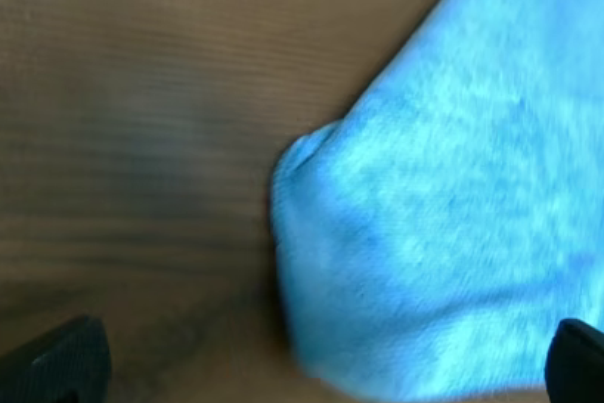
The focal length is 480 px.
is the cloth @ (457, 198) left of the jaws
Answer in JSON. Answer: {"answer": false}
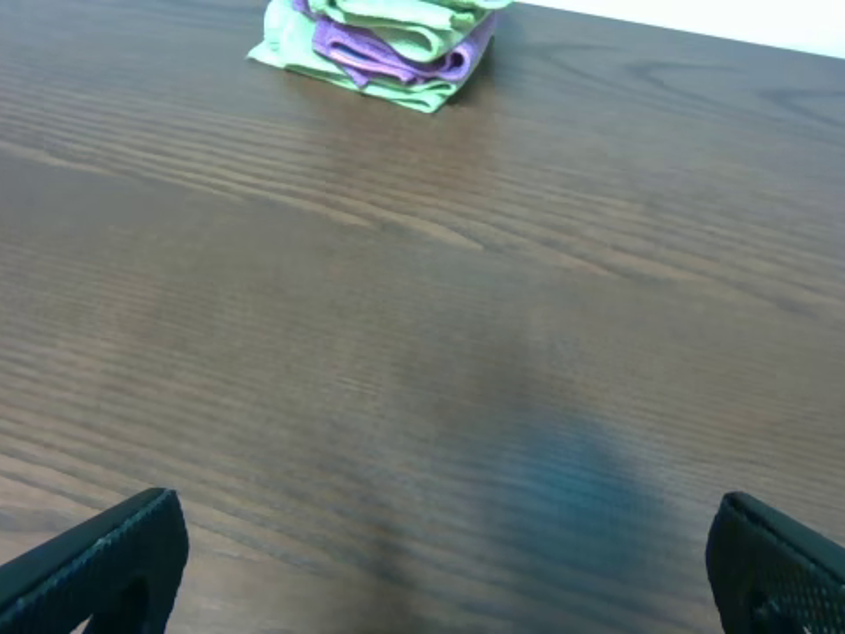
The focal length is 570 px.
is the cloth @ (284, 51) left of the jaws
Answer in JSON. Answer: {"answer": true}
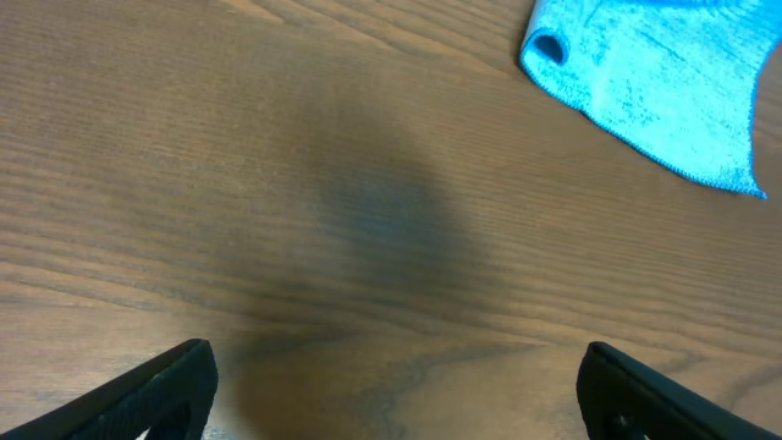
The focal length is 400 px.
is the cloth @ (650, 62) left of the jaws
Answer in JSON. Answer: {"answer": false}
